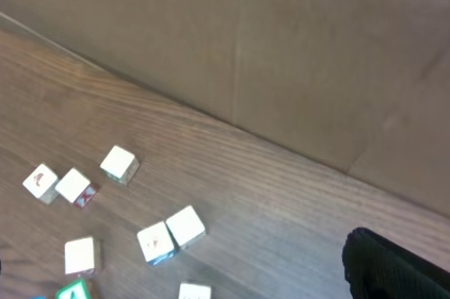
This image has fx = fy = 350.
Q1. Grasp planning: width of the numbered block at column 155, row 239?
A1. A gripper closing on the numbered block at column 155, row 239 needs an opening of about 0.032 metres.

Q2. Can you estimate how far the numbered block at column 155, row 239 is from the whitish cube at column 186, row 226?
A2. The straight-line distance between the whitish cube at column 186, row 226 and the numbered block at column 155, row 239 is 0.034 metres.

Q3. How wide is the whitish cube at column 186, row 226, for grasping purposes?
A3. A gripper closing on the whitish cube at column 186, row 226 needs an opening of about 0.032 metres.

